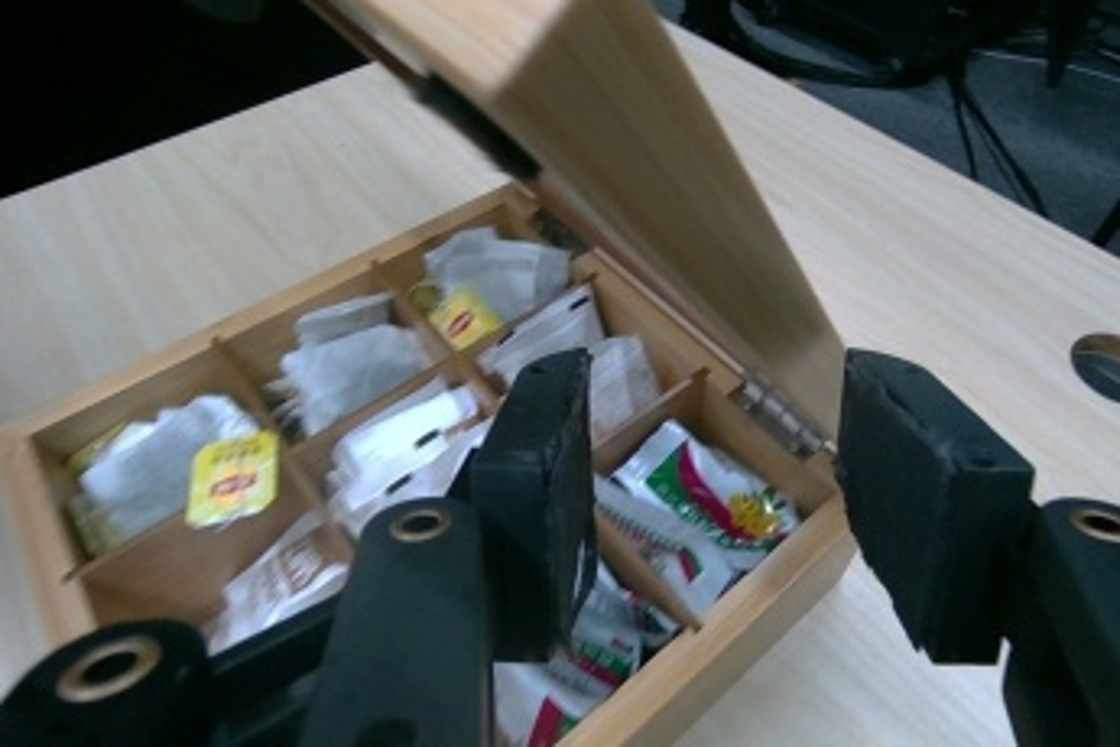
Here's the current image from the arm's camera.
- Is the yellow tag seen at column 232, row 495 more than 0.06 m in width?
- no
- Distance of the yellow tag seen at column 232, row 495 from the lens in m?
- Looks like 0.237 m.
